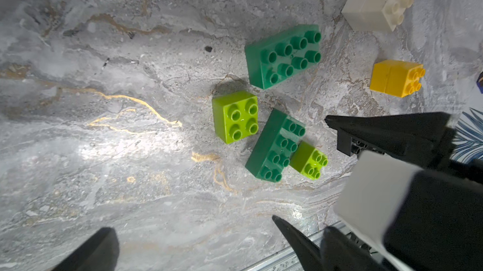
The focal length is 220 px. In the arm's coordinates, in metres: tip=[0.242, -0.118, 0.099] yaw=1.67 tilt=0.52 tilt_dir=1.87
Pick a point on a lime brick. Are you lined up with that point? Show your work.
Lime brick: pixel (307, 162)
Spot straight below the gripper: (163, 150)
Error right in the picture ≈ 0.146 m
Error up in the picture ≈ -0.044 m
Picture right, in the arm's axes = (cos(yaw), sin(yaw)) = (cos(1.67), sin(1.67)) = (-0.099, 0.995)
Picture up, in the arm's axes = (-sin(yaw), cos(yaw)) = (-0.995, -0.099)
Move = error right × picture right + error up × picture up = 0.146 × (-0.099, 0.995) + (-0.044) × (-0.995, -0.099) = (0.029, 0.150) m
New position = tip + move = (0.242, -0.118) + (0.029, 0.150) = (0.271, 0.032) m
Length of the move = √(0.029² + 0.150²) = 0.153 m
Lined up (within 0.02 m)? 0.153 ≥ 0.02, so no
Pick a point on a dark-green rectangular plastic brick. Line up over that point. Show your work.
Dark-green rectangular plastic brick: pixel (281, 55)
Spot straight below the gripper: (163, 150)
Error right in the picture ≈ 0.089 m
Error up in the picture ≈ 0.064 m
Picture right, in the arm's axes = (cos(yaw), sin(yaw)) = (cos(1.67), sin(1.67)) = (-0.099, 0.995)
Picture up, in the arm's axes = (-sin(yaw), cos(yaw)) = (-0.995, -0.099)
Move = error right × picture right + error up × picture up = 0.089 × (-0.099, 0.995) + 0.064 × (-0.995, -0.099) = (-0.072, 0.082) m
New position = tip + move = (0.242, -0.118) + (-0.072, 0.082) = (0.170, -0.036) m
Length of the move = √((-0.072)² + 0.082²) = 0.109 m
Already lined up (within 0.02 m)? 0.109 ≥ 0.02, so no
